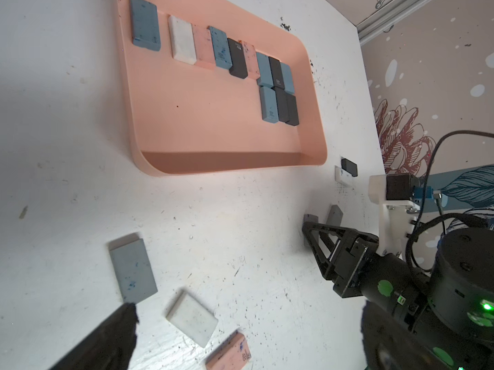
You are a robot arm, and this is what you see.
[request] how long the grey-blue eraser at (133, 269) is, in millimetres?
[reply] 44
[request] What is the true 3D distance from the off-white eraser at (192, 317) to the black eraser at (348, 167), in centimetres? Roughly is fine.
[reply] 37
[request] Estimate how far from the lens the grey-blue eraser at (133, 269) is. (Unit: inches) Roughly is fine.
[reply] 7
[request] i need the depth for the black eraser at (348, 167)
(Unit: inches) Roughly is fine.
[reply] 18
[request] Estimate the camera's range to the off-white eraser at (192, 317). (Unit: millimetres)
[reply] 209
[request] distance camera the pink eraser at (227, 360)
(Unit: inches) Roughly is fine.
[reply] 9
